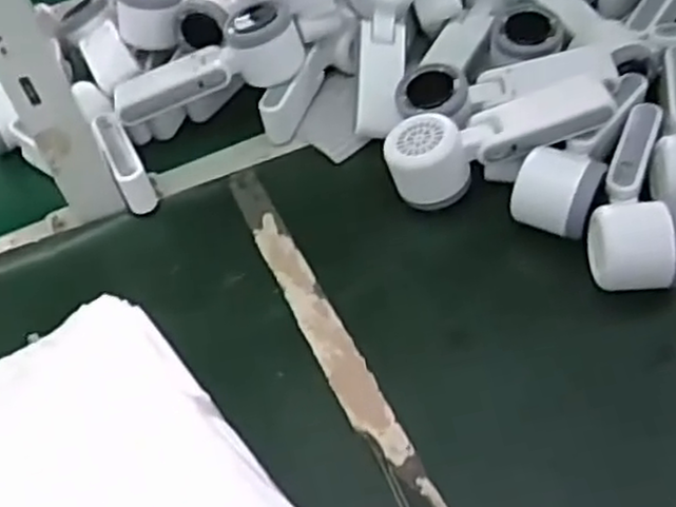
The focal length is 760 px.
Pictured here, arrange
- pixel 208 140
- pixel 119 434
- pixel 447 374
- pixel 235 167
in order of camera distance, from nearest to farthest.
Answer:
pixel 119 434 < pixel 447 374 < pixel 235 167 < pixel 208 140

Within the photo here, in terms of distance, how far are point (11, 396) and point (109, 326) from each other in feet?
0.244

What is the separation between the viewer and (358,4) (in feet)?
2.193

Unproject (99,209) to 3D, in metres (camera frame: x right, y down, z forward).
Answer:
(-0.191, -0.035, 0.605)

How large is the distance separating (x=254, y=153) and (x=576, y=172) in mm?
272

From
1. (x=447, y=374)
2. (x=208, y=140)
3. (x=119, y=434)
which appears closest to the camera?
(x=119, y=434)

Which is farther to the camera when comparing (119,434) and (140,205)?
(140,205)

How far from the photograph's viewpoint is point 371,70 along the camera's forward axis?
2.076ft

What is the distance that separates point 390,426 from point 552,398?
104mm

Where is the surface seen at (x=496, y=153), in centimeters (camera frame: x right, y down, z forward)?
(11.7, -7.4, 56.6)

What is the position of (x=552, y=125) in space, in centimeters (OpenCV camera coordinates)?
(15.3, -9.2, 54.9)

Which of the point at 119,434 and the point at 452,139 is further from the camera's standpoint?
the point at 452,139

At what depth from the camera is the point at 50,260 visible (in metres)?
0.584

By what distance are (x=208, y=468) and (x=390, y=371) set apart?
15.8cm

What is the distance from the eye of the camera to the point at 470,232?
568 mm

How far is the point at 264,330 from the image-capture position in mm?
539

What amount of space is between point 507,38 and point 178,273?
0.335 metres

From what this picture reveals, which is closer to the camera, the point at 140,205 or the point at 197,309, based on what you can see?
the point at 197,309

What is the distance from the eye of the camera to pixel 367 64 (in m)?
0.637

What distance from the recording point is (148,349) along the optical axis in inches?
19.58

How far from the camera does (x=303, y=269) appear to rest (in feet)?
1.873

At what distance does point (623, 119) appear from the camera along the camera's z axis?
584mm

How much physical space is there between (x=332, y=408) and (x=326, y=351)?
43mm
